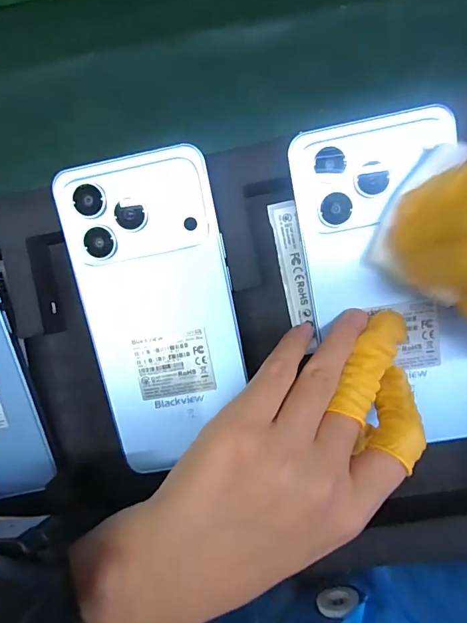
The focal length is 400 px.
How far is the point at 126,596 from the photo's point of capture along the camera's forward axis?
0.471 ft

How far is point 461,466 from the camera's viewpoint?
0.718 feet

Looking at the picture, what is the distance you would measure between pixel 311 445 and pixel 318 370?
3.2 cm

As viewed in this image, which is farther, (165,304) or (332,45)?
(332,45)

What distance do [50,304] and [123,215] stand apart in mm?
70

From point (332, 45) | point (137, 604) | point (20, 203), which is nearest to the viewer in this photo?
point (137, 604)

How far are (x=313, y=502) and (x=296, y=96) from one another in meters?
0.236

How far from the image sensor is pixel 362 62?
0.249 metres

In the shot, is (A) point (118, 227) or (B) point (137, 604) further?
(A) point (118, 227)

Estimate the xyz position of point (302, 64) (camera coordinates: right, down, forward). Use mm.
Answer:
(44, -159, 254)

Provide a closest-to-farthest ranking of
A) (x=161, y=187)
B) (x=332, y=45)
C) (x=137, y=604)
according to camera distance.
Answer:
1. (x=137, y=604)
2. (x=161, y=187)
3. (x=332, y=45)

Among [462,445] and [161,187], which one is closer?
[161,187]

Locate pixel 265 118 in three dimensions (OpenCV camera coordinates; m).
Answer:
(0.020, -0.125, 0.254)

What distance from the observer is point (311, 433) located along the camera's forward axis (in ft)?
0.512

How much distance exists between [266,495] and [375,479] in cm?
4.4

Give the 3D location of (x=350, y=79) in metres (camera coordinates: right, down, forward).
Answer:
(0.074, -0.147, 0.250)

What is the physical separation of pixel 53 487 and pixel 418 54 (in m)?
0.333

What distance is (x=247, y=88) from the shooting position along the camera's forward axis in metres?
0.259

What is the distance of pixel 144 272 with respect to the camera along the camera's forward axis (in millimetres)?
199

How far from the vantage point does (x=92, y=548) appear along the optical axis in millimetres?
153

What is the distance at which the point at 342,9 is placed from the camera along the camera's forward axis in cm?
25.0

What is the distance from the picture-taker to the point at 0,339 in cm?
20.9

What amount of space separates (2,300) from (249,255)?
13.2 cm
